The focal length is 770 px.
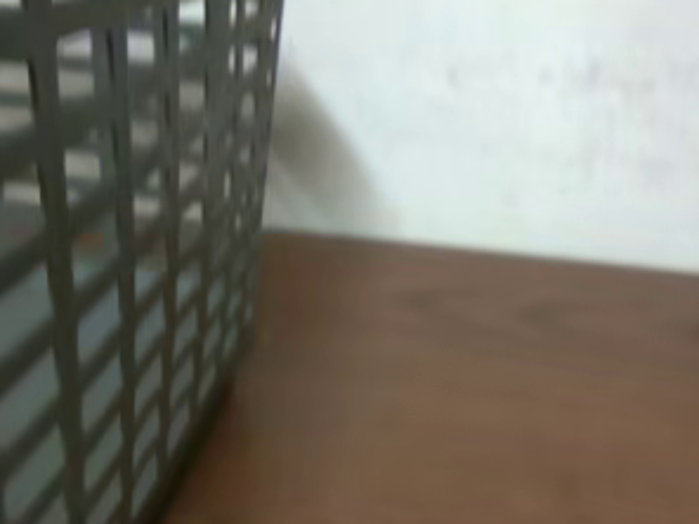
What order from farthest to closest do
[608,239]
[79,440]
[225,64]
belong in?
[608,239] > [225,64] > [79,440]

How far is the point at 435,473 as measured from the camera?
375mm

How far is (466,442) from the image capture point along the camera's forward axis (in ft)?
1.30

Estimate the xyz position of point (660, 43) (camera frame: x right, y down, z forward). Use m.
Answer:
(0.222, -0.156, 0.543)

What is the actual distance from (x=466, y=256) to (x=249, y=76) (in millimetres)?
327

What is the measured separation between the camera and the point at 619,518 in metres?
0.35

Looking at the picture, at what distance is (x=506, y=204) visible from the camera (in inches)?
24.03

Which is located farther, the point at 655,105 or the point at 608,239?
the point at 608,239

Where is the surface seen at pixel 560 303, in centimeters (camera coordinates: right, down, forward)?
(15.5, 3.0, 54.9)

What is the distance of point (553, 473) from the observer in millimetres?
377

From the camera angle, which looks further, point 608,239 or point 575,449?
point 608,239

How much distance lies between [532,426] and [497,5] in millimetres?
306

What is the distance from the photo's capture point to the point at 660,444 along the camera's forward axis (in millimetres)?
400

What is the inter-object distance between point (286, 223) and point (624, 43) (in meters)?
0.30

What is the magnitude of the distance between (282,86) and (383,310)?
19.9 cm

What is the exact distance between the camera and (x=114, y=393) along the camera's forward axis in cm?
24.0

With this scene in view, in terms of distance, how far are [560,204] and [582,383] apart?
0.637 ft

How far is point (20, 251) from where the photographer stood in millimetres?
171

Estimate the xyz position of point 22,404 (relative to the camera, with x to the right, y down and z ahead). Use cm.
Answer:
(-7.6, 3.4, 18.3)

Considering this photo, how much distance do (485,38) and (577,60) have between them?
69 millimetres

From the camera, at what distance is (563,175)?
59.4 cm

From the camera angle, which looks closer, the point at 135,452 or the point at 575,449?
the point at 135,452

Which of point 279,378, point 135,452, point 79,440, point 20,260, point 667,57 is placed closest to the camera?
point 20,260
